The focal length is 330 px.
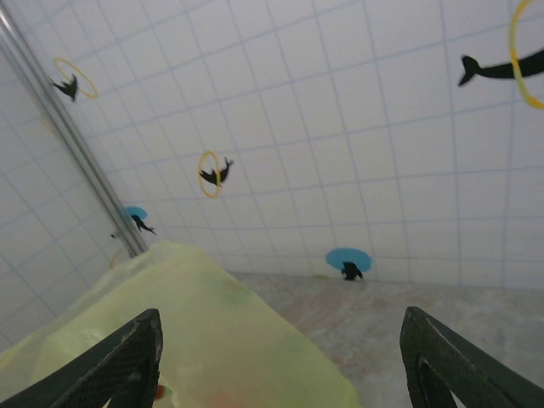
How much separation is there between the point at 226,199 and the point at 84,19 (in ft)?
1.346

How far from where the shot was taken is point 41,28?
0.636 meters

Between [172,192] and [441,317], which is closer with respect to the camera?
[441,317]

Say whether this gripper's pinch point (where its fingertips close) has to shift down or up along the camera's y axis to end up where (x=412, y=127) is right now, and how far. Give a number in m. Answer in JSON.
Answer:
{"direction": "up", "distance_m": 0.140}

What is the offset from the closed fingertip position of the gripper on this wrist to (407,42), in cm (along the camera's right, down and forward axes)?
(16.1, -23.4, 31.2)

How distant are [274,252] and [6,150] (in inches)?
22.93

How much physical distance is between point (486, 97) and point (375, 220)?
0.793 feet

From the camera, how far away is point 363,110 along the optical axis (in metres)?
0.473

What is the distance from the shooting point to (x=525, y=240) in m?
0.471

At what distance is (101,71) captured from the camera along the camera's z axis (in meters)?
0.636

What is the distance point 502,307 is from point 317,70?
0.433 metres

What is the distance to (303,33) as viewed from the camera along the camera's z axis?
45.2cm

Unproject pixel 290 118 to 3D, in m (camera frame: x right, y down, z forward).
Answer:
(0.024, -0.136, 0.527)

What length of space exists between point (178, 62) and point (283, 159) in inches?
9.42

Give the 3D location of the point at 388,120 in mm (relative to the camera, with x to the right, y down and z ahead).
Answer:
(159, -118, 465)

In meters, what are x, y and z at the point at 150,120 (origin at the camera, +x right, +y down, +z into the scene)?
(-0.244, -0.165, 0.650)

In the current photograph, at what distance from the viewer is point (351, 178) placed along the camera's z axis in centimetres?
53.9

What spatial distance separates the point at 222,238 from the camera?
29.64 inches

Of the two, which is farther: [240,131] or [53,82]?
[53,82]

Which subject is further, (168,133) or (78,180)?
(78,180)

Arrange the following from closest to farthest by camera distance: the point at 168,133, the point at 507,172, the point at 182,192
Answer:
the point at 507,172 → the point at 168,133 → the point at 182,192

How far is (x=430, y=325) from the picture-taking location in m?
0.078

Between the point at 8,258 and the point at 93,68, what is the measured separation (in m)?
0.414

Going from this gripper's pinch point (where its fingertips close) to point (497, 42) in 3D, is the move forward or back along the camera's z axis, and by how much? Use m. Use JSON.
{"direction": "forward", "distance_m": 0.275}

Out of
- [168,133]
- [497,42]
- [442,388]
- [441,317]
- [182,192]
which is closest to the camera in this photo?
[442,388]

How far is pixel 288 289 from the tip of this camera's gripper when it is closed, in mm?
579

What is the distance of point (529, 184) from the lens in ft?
1.419
